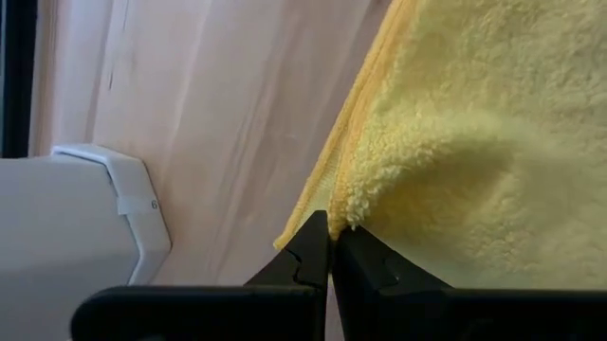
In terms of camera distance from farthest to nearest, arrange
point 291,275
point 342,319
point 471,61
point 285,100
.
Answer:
point 285,100, point 471,61, point 342,319, point 291,275

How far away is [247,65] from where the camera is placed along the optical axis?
176 millimetres

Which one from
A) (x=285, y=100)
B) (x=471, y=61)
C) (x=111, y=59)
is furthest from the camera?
(x=111, y=59)

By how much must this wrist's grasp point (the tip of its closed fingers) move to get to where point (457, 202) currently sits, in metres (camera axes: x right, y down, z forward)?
(0.049, -0.008, 0.009)

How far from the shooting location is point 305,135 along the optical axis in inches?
6.56

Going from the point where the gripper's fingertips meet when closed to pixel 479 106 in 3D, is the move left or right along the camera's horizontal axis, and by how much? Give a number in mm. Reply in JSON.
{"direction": "right", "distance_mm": 56}

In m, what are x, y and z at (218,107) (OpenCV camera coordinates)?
(-0.054, -0.041, 0.189)

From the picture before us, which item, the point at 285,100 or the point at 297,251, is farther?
the point at 285,100

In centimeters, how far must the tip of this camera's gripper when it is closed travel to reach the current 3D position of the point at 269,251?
8.8

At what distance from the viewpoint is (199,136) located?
19.8 cm

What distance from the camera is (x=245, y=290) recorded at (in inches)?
1.39

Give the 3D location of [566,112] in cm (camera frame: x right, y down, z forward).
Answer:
(9.0, -2.1, 10.5)

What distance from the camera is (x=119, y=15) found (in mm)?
215

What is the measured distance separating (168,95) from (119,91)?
51mm

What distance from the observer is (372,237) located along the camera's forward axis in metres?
0.083

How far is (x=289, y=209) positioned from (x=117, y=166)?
0.403ft

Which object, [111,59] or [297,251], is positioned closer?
[297,251]

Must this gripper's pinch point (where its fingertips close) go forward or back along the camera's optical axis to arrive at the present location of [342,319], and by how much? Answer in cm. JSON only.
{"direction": "back", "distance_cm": 2.3}

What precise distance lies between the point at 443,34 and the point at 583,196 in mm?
76

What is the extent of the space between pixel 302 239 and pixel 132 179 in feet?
0.574

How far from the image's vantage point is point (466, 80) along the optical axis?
0.118 m

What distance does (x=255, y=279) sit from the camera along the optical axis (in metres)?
0.061

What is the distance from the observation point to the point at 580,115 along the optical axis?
104mm

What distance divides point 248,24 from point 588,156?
16.6 cm

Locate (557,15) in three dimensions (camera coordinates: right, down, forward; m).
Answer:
(0.086, -0.054, 0.104)

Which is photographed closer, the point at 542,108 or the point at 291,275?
the point at 291,275
